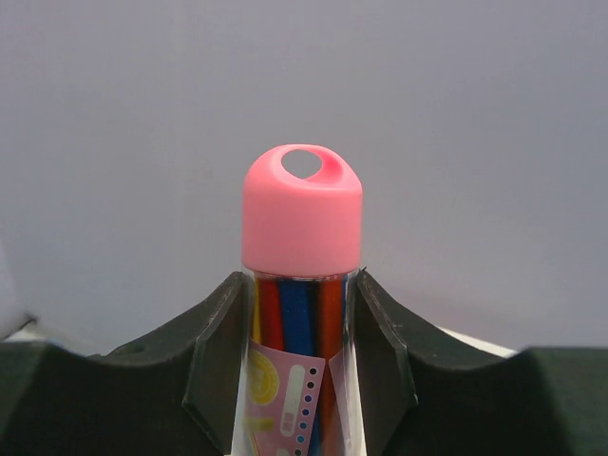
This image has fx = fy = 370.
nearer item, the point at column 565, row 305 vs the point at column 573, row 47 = The point at column 573, row 47.
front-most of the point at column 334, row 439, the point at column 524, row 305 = The point at column 334, row 439.
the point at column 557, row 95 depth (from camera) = 34.9 centimetres.
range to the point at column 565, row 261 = 39.3 centimetres.
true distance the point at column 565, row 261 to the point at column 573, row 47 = 21.0 centimetres.
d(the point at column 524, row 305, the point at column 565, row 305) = 4.0 centimetres.
